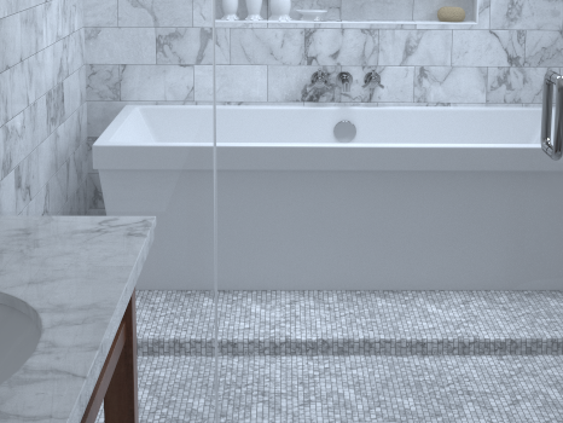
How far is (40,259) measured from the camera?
1968mm

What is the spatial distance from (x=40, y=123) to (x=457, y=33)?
243 cm

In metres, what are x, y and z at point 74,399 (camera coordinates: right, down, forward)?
(-0.27, 0.24, 1.42)

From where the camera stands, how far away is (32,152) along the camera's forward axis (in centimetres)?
555

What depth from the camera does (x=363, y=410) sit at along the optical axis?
4.56m

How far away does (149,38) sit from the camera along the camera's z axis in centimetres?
636

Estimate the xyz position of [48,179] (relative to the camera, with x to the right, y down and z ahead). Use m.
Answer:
(-1.23, -0.17, 5.73)

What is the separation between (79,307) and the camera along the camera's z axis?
173 centimetres

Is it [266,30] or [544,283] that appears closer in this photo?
[544,283]

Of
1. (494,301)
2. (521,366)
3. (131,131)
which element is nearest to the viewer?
(521,366)

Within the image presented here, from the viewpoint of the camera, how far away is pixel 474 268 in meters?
5.37

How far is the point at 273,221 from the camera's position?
212 inches

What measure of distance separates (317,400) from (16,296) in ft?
9.79

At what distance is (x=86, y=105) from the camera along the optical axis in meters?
6.40

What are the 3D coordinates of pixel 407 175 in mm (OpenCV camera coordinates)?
(633, -179, 5358)

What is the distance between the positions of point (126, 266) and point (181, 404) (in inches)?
115

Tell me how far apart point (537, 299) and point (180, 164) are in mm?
1912

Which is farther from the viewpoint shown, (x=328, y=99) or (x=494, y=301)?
(x=328, y=99)

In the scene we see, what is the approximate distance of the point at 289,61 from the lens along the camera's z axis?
6211mm

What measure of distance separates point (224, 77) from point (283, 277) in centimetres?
145

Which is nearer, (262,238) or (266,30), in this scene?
(262,238)

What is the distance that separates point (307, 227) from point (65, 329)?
375 cm

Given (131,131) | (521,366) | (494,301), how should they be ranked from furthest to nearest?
(131,131) → (494,301) → (521,366)
